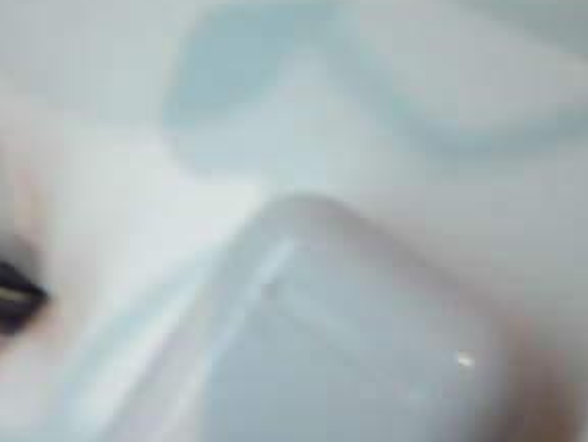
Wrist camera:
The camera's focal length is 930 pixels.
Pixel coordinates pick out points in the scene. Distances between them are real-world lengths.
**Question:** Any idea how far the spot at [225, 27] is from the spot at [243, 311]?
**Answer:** 5.4 cm

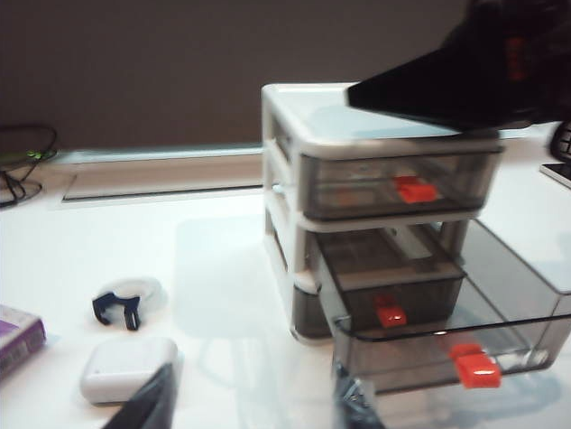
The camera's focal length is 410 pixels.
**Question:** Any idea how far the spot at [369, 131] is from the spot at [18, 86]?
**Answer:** 51.7 cm

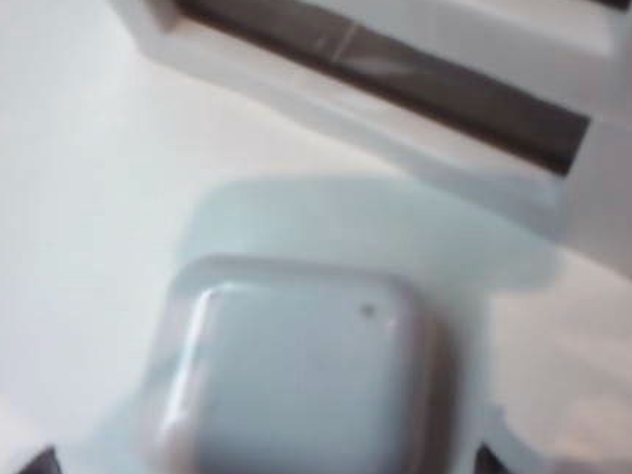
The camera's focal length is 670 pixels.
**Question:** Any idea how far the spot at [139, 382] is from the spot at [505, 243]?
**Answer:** 8.7 cm

